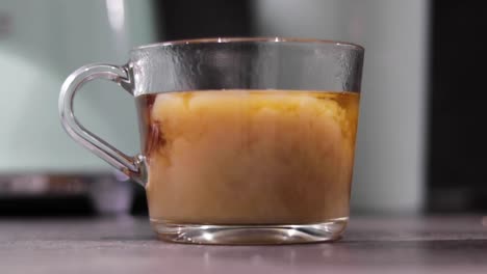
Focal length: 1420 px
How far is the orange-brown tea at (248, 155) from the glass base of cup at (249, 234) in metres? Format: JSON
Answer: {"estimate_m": 0.031}
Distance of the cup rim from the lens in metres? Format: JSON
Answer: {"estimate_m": 0.543}
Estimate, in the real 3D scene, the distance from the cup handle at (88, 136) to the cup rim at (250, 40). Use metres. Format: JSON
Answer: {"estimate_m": 0.084}
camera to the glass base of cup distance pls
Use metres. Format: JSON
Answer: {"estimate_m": 0.542}
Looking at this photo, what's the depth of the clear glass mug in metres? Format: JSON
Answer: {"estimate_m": 0.536}
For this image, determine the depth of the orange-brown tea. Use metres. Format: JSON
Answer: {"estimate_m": 0.536}
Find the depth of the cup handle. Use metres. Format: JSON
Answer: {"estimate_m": 0.580}
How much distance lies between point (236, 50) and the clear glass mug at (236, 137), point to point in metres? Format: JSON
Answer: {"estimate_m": 0.034}
